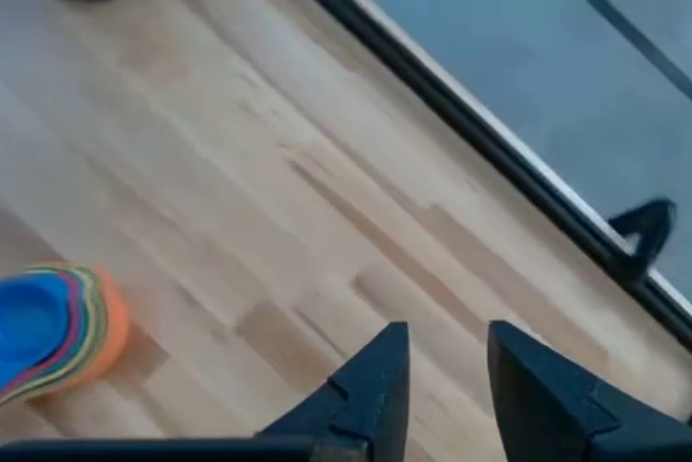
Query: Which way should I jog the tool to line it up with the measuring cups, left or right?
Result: Left.
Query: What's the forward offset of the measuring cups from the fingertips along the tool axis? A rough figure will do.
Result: 16 cm.
